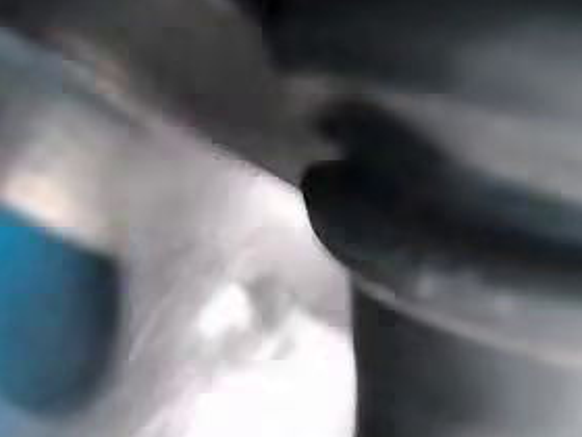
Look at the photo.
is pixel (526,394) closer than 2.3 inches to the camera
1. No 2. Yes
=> 1. No
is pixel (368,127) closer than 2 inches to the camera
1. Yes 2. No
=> 2. No
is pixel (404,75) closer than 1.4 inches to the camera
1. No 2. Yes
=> 1. No
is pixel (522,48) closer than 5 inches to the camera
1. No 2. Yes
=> 2. Yes
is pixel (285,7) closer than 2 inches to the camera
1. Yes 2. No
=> 2. No
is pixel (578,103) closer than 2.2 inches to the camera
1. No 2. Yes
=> 1. No
